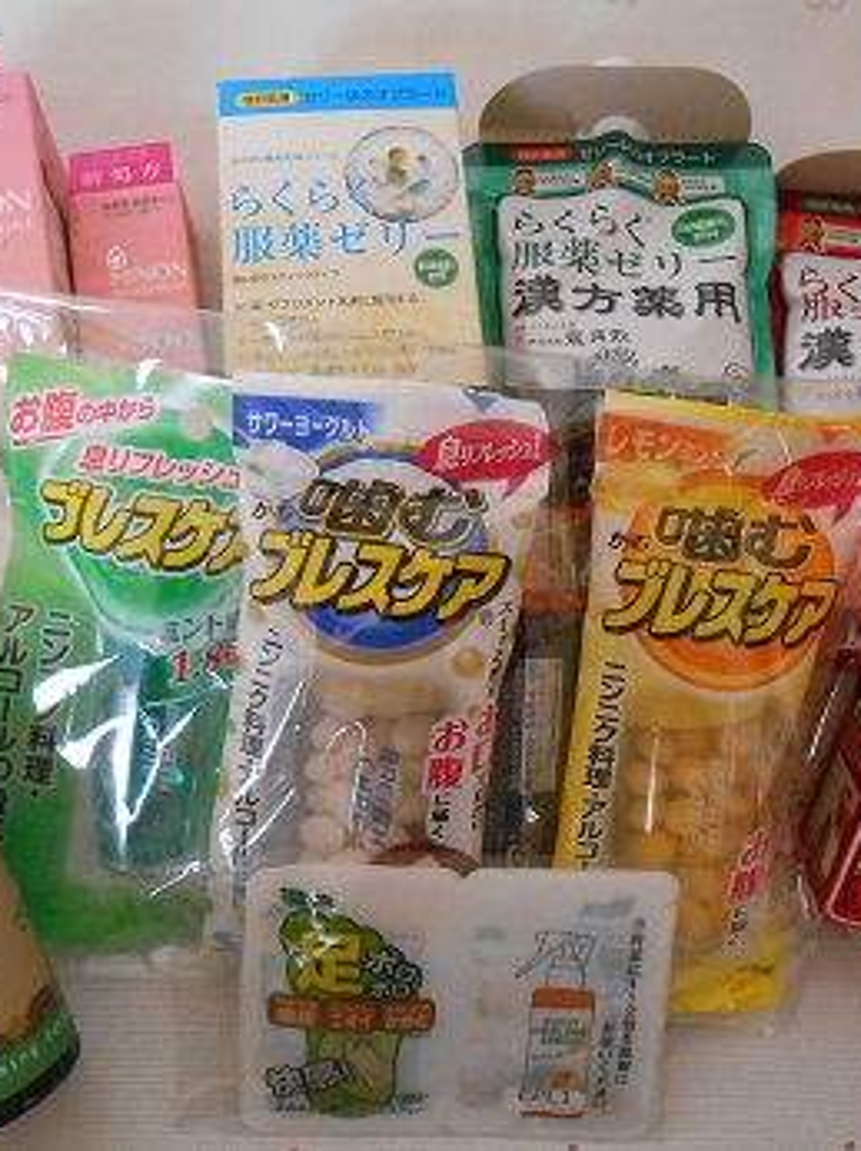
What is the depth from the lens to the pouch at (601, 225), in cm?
37.0
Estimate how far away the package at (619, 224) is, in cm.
37.0
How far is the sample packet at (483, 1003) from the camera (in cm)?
29.7
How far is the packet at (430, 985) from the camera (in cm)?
29.7
